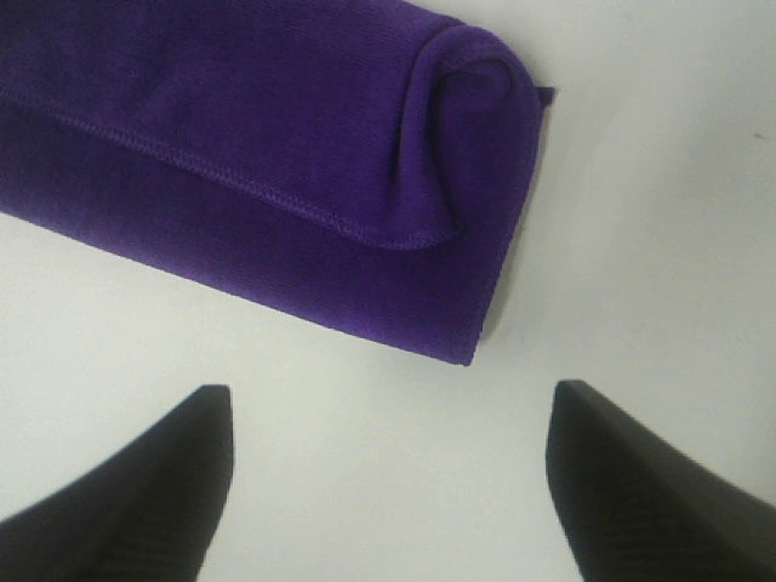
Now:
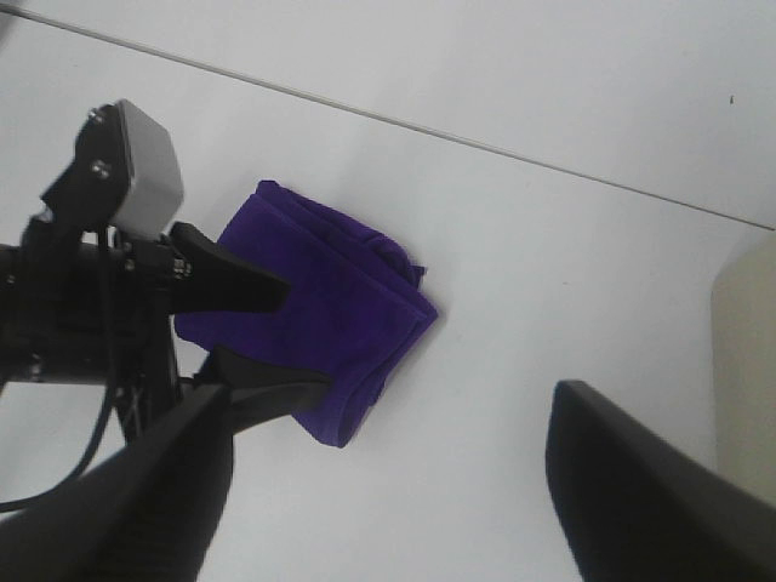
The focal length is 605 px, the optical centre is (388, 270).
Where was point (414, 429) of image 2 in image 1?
[410, 404]
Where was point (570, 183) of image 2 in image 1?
out of view
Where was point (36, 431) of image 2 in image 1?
out of view
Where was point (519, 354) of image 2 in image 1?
[621, 290]
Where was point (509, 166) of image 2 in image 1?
out of view
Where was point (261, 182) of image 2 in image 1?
out of view
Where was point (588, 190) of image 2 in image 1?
out of view
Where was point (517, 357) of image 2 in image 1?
[615, 294]
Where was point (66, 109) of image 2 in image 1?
out of view
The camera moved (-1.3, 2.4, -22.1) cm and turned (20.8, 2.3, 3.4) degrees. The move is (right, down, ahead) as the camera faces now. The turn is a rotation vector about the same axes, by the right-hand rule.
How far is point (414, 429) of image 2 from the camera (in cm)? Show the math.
Same point in image 1: (410, 404)
Lens distortion: small
With the camera's turn undone = (410, 404) rotated by (-20.8, -2.3, -3.4) degrees = (404, 666)
Disparity in y = 666 - 429 = 237 px
Pixels from centre = 666 - 270 = 396 px
Depth = (focal length × move down - pixels from centre × move ahead) / disparity = (605 × 2.4 - 396 × (-22.1)) / 237 = (1452 - (-8751.6)) / 237 = 10203.6 / 237 = 43.1 cm
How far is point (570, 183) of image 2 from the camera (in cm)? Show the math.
Same point in image 1: out of view, so can't triangulate
Depth ≈ 46.6 cm
